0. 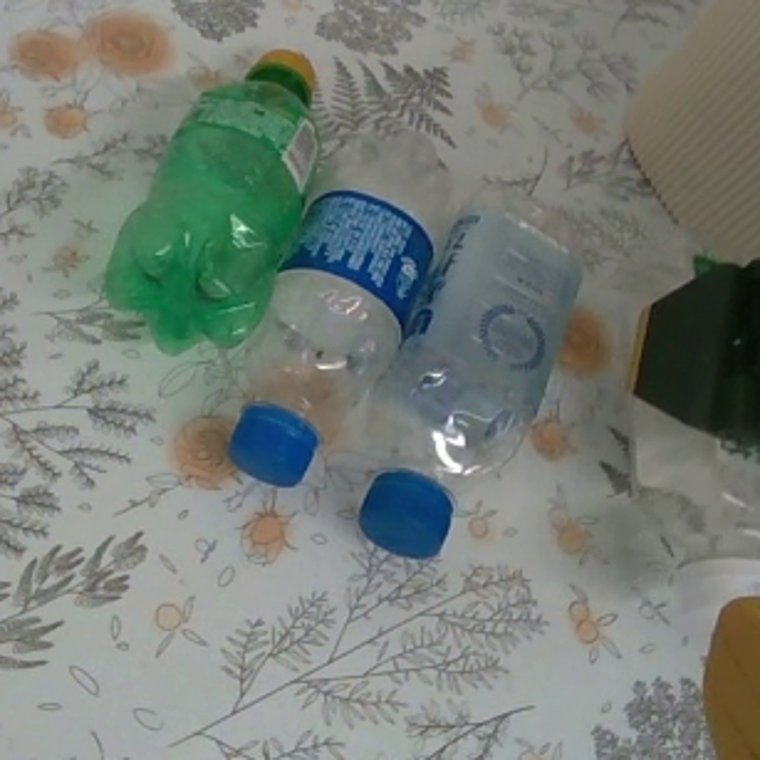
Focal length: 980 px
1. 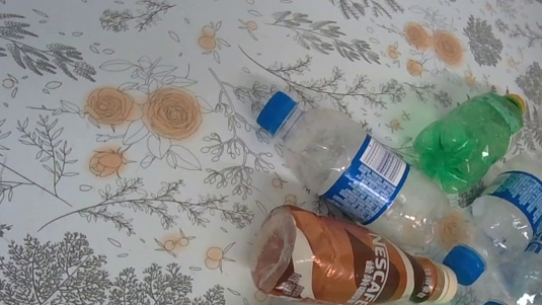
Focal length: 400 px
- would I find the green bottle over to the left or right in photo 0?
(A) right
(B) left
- (B)
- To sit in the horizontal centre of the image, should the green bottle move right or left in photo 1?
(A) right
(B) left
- (B)
